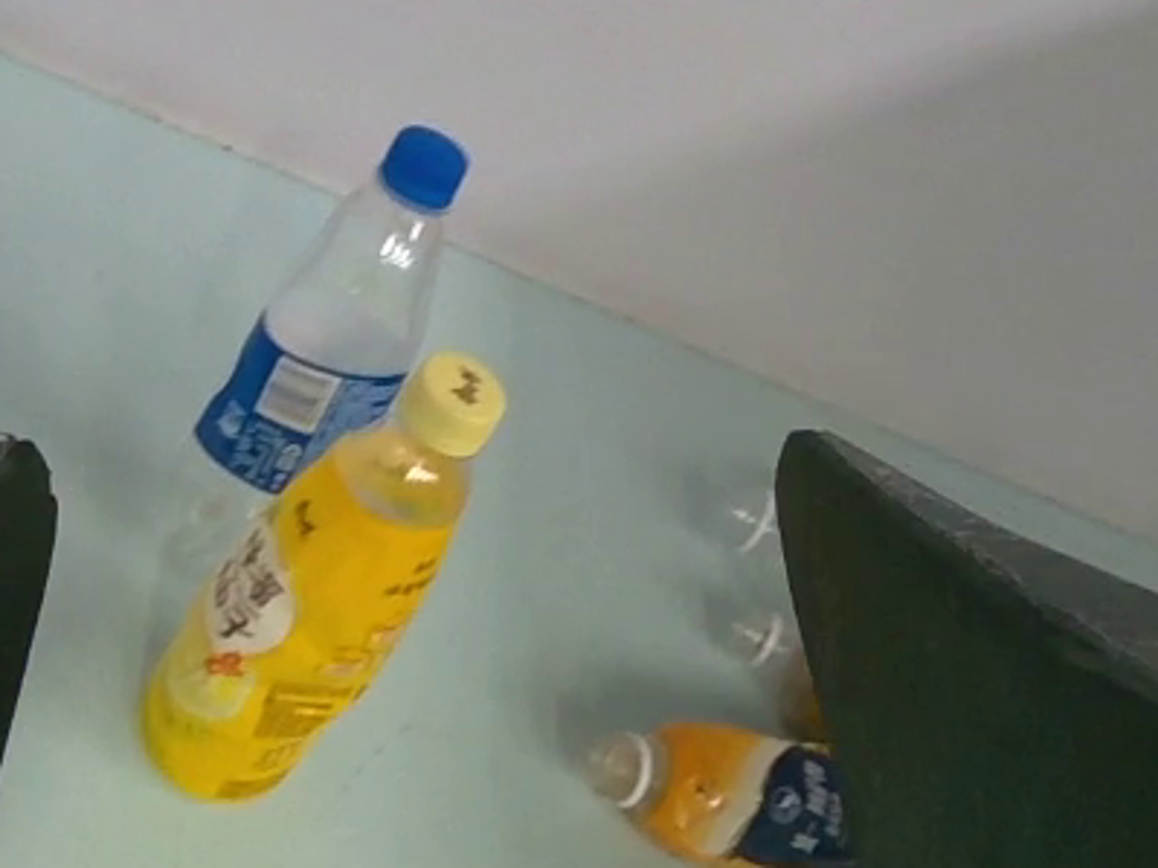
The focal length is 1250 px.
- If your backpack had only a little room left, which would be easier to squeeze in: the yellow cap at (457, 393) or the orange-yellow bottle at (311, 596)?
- the yellow cap
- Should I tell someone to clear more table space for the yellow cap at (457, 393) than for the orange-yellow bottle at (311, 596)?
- no
